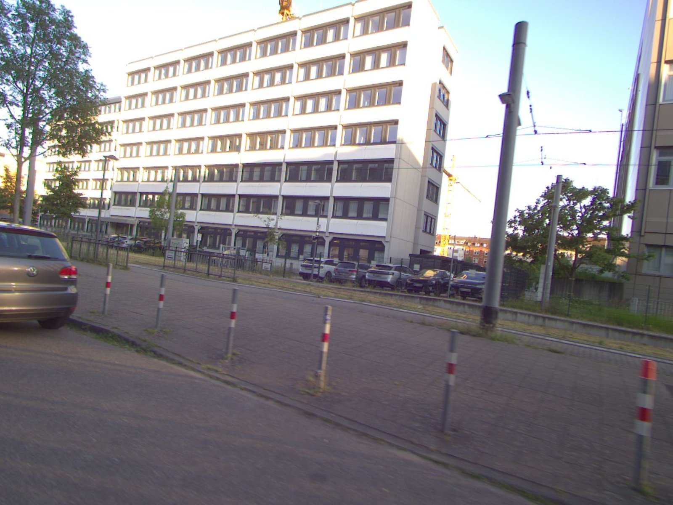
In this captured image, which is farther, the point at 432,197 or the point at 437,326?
the point at 432,197

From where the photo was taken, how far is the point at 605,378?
20.9 ft

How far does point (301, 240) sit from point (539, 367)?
111ft

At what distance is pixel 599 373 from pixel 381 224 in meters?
28.6

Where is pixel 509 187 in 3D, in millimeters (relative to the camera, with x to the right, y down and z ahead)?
(3580, -1281, 8751)

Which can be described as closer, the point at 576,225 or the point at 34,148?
the point at 34,148

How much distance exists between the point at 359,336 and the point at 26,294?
4.98 meters

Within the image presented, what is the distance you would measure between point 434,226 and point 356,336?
3743 cm

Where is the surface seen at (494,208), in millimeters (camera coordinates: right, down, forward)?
(3309, -879, 8826)

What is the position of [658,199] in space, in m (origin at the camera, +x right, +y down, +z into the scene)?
(17.83, -2.82, 23.57)

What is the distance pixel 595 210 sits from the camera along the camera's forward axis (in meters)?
24.0

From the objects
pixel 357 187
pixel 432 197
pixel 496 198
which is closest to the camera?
pixel 496 198

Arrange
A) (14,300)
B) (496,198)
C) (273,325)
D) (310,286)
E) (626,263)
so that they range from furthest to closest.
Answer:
(626,263), (310,286), (496,198), (273,325), (14,300)

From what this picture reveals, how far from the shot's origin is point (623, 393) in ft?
18.7

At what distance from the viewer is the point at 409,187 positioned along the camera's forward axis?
120ft

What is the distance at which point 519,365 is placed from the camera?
21.7 ft

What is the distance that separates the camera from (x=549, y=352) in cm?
785

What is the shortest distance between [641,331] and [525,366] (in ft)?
37.9

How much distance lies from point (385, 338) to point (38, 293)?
210 inches

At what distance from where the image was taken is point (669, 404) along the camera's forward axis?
17.8 ft

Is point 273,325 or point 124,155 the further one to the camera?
point 124,155

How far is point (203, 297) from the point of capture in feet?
33.2

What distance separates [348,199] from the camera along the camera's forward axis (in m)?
37.2
